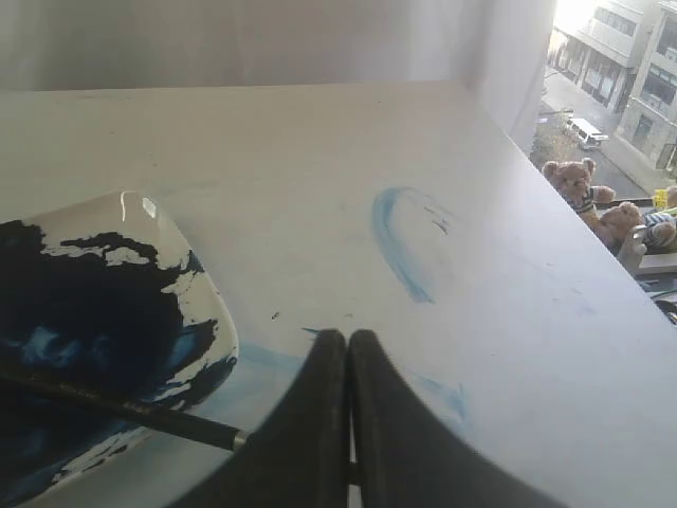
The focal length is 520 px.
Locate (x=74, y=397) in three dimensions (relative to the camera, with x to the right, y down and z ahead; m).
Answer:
(-0.140, 0.089, 0.280)

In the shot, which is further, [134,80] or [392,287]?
[134,80]

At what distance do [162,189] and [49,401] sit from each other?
0.230 m

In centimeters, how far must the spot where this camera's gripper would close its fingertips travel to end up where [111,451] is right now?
19.6

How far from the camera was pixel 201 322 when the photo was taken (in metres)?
0.327

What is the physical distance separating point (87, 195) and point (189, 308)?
0.628 feet

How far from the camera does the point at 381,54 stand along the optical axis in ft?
2.464

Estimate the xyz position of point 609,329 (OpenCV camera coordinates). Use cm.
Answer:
(18.3, 6.7, 35.4)

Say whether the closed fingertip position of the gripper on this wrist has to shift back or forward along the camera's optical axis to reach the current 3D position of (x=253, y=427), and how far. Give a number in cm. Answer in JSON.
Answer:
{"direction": "forward", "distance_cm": 15.8}

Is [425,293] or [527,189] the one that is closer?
[425,293]

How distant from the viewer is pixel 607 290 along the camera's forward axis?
1.278ft

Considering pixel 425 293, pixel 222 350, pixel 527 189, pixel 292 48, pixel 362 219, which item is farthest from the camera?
pixel 292 48

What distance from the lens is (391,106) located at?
0.678 metres

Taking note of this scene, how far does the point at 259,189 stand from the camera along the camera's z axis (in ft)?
1.580

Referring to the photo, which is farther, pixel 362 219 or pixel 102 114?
pixel 102 114

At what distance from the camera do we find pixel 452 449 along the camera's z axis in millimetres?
71

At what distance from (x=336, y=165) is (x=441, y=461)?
0.475 meters

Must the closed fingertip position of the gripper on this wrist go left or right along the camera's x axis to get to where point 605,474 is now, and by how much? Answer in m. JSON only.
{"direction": "right", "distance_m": 0.135}

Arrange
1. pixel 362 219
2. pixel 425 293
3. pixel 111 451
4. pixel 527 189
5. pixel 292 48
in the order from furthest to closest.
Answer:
1. pixel 292 48
2. pixel 527 189
3. pixel 362 219
4. pixel 425 293
5. pixel 111 451

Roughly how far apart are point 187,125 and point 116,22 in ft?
0.777

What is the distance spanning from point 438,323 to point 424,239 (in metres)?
0.098

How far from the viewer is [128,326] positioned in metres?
0.325

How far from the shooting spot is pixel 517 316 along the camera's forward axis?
361mm

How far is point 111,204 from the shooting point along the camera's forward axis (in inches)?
16.58

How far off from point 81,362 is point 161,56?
55.1cm

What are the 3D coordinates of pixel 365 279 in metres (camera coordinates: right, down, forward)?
(0.021, 0.037, 0.384)

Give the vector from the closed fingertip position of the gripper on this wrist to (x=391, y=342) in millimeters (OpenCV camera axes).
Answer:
(33, 38, 215)
